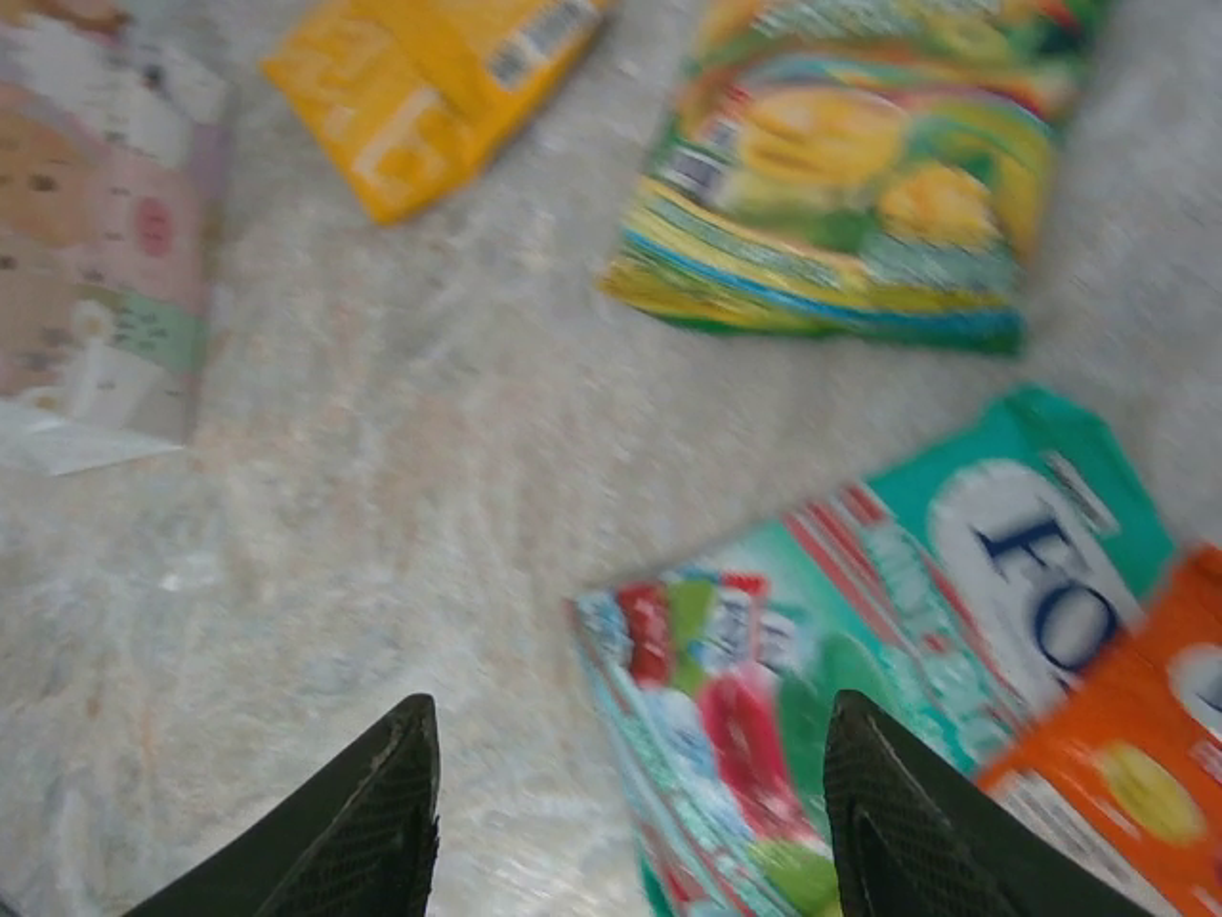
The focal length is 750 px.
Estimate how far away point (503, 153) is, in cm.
31.1
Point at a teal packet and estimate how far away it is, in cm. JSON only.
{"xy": [860, 631], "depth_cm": 18.5}
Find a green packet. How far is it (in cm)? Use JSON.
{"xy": [860, 172], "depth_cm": 20.8}
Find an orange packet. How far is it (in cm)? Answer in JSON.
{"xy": [1127, 765], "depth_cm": 14.5}
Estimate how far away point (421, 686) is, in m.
0.27
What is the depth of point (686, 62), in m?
0.28
